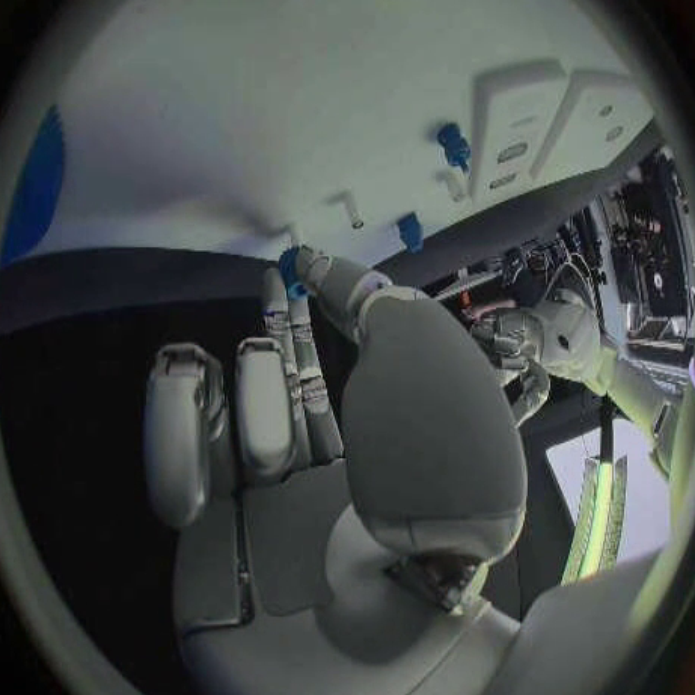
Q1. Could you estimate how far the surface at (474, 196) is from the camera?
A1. approximately 14.6cm

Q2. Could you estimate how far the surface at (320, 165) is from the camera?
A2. approximately 8.4cm

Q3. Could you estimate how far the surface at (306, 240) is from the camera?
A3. approximately 14.8cm

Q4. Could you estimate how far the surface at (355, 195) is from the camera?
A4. approximately 11.7cm

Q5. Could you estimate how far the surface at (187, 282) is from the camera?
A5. approximately 13.1cm

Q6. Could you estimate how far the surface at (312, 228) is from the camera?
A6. approximately 13.5cm

